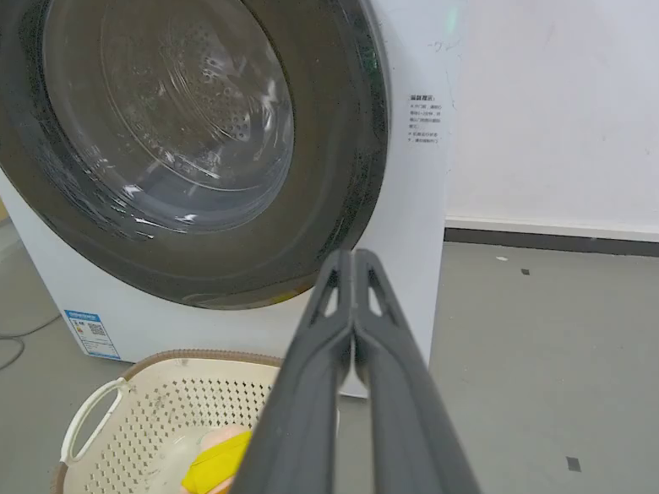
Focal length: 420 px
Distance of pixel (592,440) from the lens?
around 0.603 m
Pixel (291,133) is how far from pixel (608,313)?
around 0.748 m
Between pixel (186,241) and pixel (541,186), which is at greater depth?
pixel (541,186)
